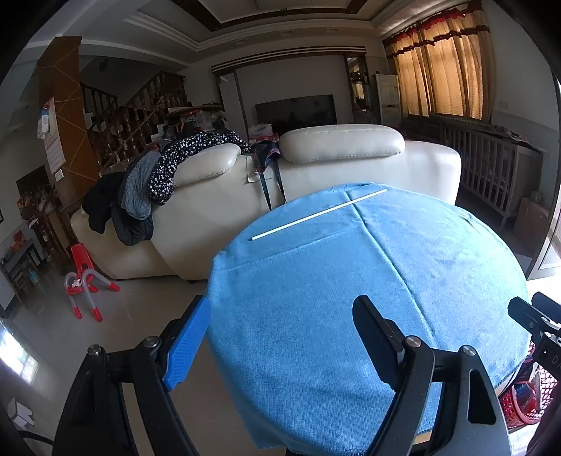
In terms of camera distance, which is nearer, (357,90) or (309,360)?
(309,360)

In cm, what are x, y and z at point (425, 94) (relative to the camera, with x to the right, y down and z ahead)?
(246.4, -247.9, 237.8)

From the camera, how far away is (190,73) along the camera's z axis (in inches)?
134.85

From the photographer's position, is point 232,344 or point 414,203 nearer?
point 232,344

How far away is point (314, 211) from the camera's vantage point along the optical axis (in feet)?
2.333

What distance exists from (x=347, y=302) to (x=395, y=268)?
0.145 meters

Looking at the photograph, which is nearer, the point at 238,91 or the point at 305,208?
the point at 305,208

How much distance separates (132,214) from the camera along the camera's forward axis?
2.714 ft

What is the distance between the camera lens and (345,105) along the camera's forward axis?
3.821 meters

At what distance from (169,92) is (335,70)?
3446mm

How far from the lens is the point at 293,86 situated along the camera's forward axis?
368.0 centimetres

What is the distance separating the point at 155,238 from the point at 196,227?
29.8 centimetres

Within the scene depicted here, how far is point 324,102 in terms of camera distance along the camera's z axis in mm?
3783

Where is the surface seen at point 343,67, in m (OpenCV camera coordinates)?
(1.359, -3.718, 3.363)

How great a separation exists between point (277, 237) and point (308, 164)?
0.373 meters

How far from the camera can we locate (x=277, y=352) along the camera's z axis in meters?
0.319

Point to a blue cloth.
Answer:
[351, 298]

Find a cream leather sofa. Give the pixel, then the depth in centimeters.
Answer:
(315, 158), 77.4 centimeters

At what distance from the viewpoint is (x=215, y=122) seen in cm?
334.4
